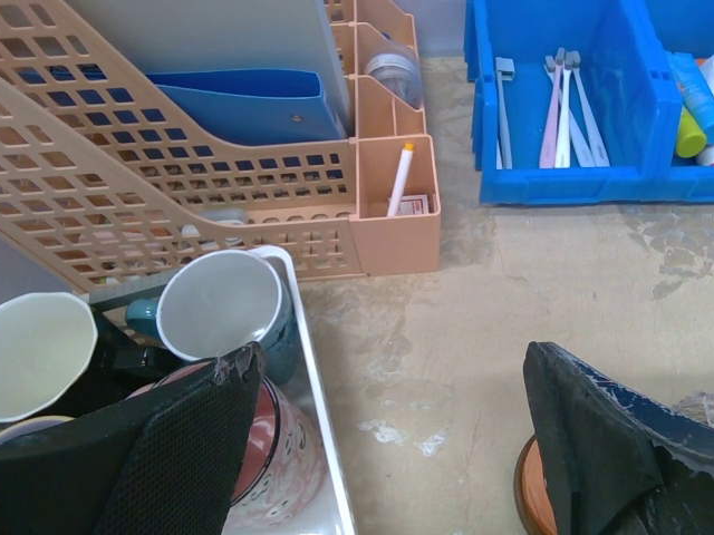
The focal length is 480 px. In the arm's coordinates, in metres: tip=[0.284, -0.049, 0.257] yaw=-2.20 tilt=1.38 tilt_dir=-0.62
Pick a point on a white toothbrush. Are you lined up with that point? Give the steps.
White toothbrush: at (597, 145)
Spot straight below the gripper: (422, 476)
Error right in the image ~ 0.179 m
Error up in the image ~ 0.316 m
Image right, in the arm's axes = (cos(yaw), sin(yaw)) = (cos(-2.20), sin(-2.20)) = (-0.589, -0.808)
Image up, in the arm's axes = (-sin(yaw), cos(yaw)) = (0.808, -0.589)
Move = error right * image right + error up * image up = 0.179 * (-0.589, -0.808) + 0.316 * (0.808, -0.589) = (0.150, -0.331) m
Goal = tip + move = (0.284, -0.049) + (0.150, -0.331) = (0.434, -0.380) m
Length of the move = sqrt(0.150**2 + (-0.331)**2) = 0.363 m
Lined up (within 0.02 m)? 0.363 >= 0.02, so no
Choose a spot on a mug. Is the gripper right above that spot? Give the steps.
Mug: at (222, 309)
Spot straight below the gripper: (422, 476)
Error right in the image ~ -0.144 m
Error up in the image ~ 0.101 m
Image right, in the arm's axes = (cos(yaw), sin(yaw)) = (cos(-2.20), sin(-2.20)) = (-0.589, -0.808)
Image up, in the arm's axes = (-sin(yaw), cos(yaw)) = (0.808, -0.589)
Move = error right * image right + error up * image up = -0.144 * (-0.589, -0.808) + 0.101 * (0.808, -0.589) = (0.166, 0.057) m
Goal = tip + move = (0.284, -0.049) + (0.166, 0.057) = (0.450, 0.008) m
Length of the move = sqrt(0.166**2 + 0.057**2) = 0.176 m
Lined up (within 0.02 m)? 0.176 >= 0.02, so no
